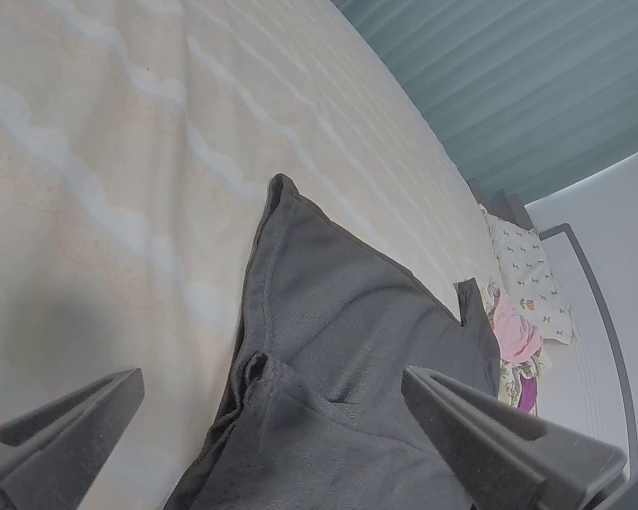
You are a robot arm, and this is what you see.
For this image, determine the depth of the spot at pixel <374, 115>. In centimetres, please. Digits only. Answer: 48.2
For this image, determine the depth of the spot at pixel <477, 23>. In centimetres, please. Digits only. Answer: 104.2
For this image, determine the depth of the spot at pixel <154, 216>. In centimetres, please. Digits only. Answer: 11.4
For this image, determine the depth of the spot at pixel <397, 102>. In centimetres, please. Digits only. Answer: 76.2
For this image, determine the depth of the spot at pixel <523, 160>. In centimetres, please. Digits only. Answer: 155.2
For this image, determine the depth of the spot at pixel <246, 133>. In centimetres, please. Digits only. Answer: 18.8
